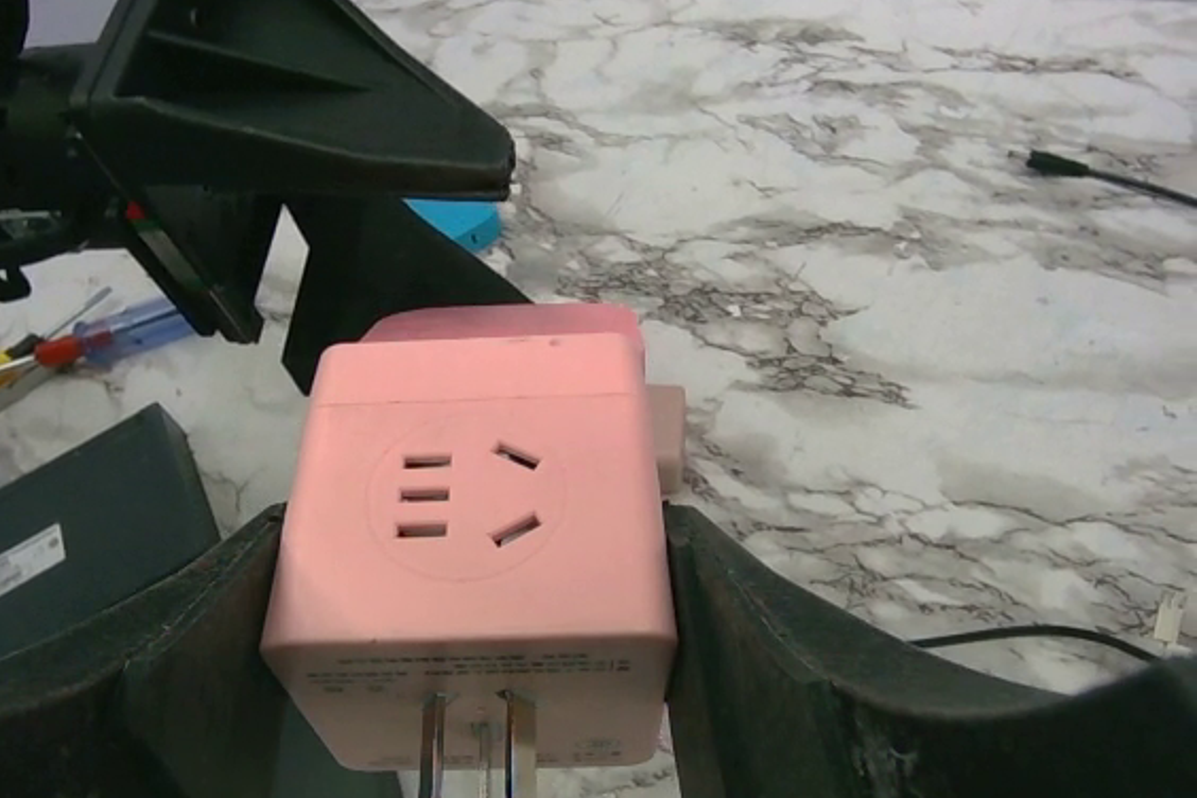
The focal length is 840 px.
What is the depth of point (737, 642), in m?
0.098
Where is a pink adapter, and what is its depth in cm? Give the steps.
Pixel: (472, 603)
Edge pixels: (273, 589), (668, 583)
Size in the image = sqrt((668 - 273)**2 + (589 - 583)**2) = 395 px
Physical size ~ 5.7 cm
Distance from the camera = focal length * physical size / size in the image = 840 * 5.7 / 395 = 12.1 cm
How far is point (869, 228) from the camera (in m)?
0.406
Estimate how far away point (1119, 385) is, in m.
0.327
